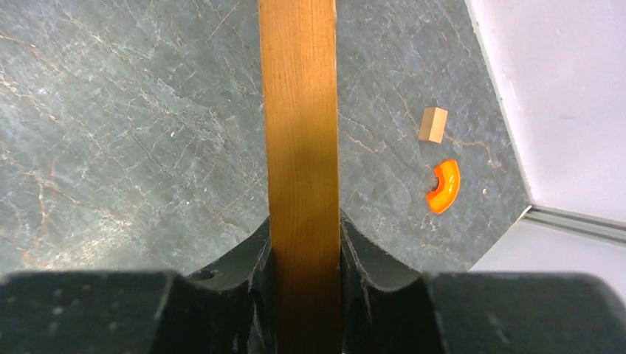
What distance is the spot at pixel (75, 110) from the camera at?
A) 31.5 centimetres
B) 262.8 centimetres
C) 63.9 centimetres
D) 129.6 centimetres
A) 31.5 centimetres

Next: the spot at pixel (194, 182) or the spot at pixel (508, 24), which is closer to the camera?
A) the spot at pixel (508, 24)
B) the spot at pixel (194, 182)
B) the spot at pixel (194, 182)

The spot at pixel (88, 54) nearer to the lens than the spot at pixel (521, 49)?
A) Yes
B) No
A) Yes

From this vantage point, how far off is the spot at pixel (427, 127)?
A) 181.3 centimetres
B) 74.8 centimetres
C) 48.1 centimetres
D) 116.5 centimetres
C) 48.1 centimetres

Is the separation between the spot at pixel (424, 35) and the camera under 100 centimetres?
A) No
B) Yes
B) Yes

